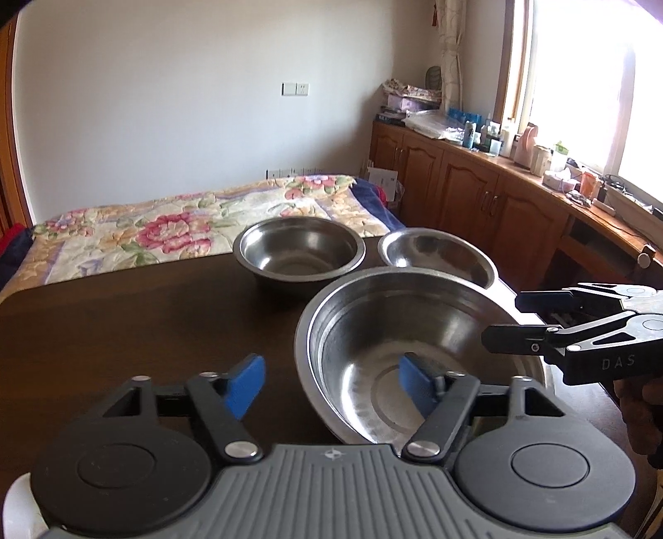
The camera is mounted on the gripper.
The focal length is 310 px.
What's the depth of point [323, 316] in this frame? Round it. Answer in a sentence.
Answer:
It's roughly 0.2 m from the lens.
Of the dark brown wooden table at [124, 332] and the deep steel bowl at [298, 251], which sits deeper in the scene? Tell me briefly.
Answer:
the deep steel bowl
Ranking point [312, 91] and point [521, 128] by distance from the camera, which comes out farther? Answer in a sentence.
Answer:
Point [312, 91] sits farther back.
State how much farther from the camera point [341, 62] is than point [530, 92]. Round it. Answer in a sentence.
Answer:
The gap is 0.3 m.
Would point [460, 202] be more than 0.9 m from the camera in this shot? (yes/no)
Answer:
yes
